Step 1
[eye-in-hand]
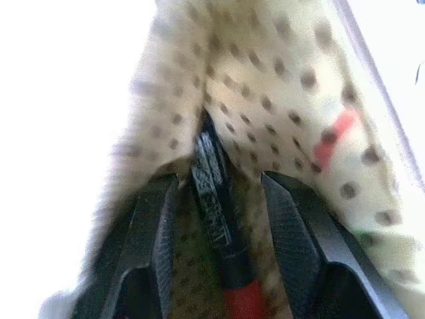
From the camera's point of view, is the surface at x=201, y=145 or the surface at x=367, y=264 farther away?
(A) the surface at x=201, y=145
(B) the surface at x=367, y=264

(A)

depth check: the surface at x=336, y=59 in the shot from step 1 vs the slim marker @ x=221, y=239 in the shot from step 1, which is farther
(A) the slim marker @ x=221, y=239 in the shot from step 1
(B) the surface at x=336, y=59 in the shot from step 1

(A)

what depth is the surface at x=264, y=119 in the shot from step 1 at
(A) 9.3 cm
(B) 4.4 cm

(A)

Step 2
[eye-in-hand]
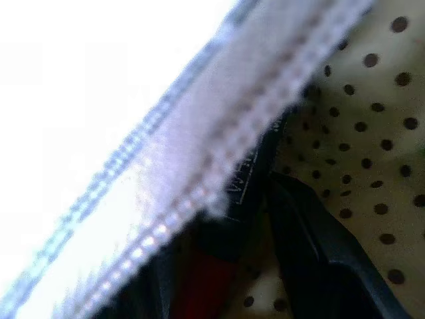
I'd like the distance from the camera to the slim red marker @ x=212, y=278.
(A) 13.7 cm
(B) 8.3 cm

(B)

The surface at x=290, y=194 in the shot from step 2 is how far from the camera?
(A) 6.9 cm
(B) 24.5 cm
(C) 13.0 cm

(A)

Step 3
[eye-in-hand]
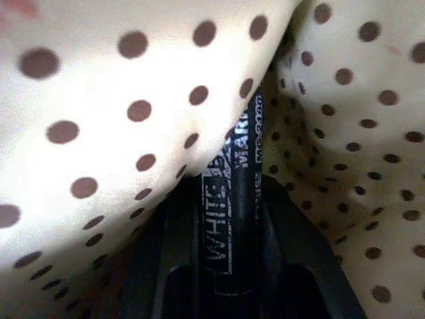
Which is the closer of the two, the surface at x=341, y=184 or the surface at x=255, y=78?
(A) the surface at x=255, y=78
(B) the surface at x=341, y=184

(A)

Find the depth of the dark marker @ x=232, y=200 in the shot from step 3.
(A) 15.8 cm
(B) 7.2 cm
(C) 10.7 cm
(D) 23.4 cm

(B)

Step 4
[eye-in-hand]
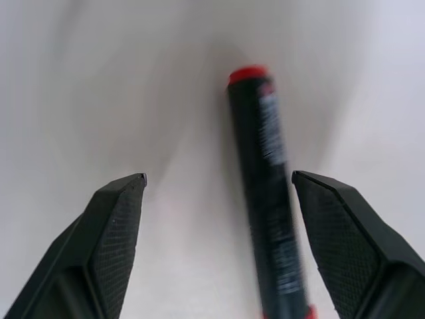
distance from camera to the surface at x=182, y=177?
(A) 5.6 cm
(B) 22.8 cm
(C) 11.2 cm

(C)

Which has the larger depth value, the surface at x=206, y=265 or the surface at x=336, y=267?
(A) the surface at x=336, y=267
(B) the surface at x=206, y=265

(B)

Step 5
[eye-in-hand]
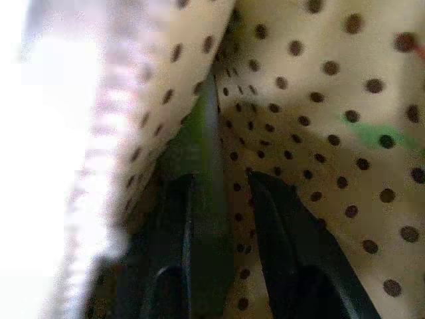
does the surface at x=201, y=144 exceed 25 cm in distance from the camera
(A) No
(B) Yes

(A)

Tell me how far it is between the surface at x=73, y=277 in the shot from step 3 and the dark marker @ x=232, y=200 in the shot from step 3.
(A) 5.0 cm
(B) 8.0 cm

(A)

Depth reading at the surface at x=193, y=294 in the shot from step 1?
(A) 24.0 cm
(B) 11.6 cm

(B)

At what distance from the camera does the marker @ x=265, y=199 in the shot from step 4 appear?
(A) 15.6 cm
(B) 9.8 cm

(B)

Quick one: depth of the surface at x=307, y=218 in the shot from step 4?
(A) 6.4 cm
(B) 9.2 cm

(B)

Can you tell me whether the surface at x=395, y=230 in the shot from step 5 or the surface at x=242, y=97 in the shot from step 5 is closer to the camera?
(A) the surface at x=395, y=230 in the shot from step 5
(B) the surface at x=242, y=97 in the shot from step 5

(A)

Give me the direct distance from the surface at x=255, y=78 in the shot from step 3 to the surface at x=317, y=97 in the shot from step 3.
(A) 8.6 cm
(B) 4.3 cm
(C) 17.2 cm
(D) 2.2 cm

(D)

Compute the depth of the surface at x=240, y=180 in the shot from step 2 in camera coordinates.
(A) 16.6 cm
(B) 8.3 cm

(B)

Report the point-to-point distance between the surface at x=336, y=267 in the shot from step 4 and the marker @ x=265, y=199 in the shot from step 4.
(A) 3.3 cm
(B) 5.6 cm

(A)

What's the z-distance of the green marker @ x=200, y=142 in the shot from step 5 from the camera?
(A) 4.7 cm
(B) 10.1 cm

(B)

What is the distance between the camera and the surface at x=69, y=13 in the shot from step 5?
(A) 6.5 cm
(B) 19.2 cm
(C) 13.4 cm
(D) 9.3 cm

(A)

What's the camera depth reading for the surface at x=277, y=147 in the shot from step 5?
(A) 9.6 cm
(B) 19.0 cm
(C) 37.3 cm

(A)

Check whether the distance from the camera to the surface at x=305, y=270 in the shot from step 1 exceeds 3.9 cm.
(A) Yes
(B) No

(A)

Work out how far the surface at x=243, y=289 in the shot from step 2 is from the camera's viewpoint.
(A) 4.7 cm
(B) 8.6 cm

(B)

